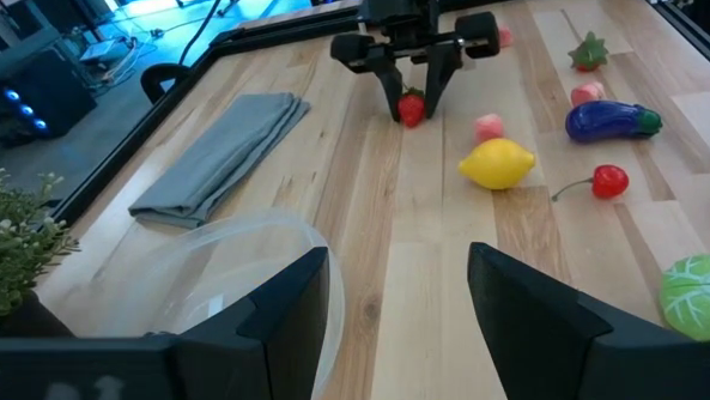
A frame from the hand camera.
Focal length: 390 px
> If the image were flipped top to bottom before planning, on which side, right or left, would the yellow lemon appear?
right
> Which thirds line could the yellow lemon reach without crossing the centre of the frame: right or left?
right
